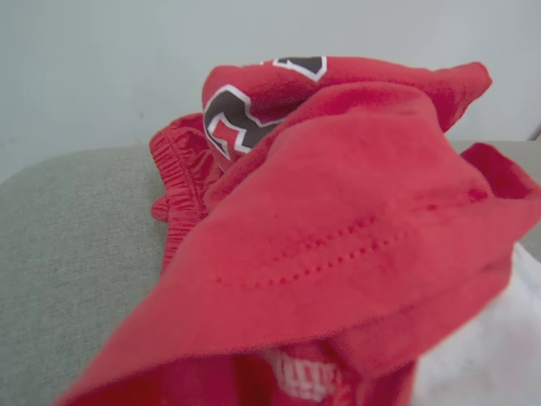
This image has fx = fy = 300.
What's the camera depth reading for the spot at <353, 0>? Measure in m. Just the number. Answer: 0.477
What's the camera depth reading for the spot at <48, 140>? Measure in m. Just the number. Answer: 0.471
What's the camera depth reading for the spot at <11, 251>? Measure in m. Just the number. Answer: 0.184
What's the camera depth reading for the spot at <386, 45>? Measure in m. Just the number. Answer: 0.544
